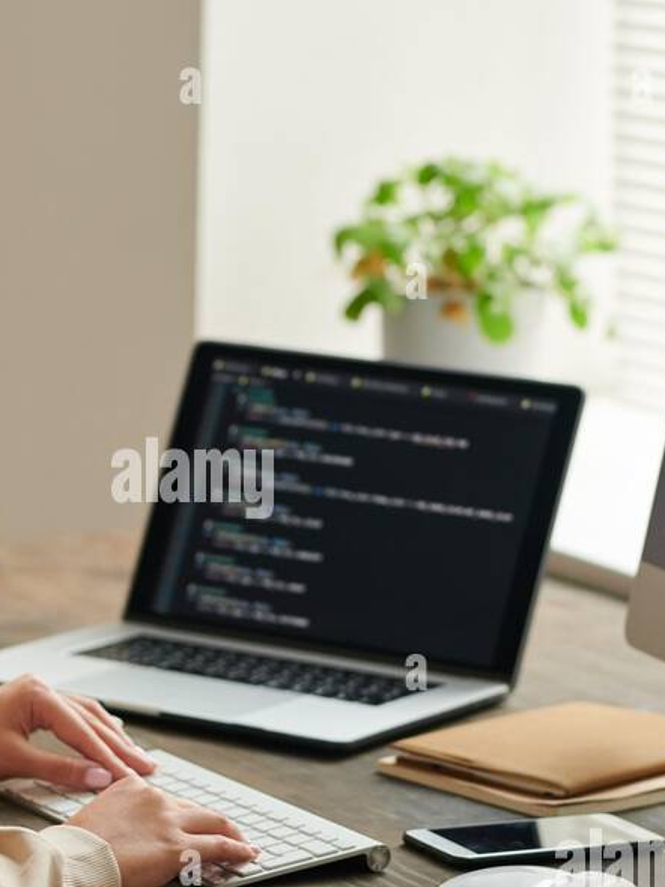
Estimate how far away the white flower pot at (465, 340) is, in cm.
259.4
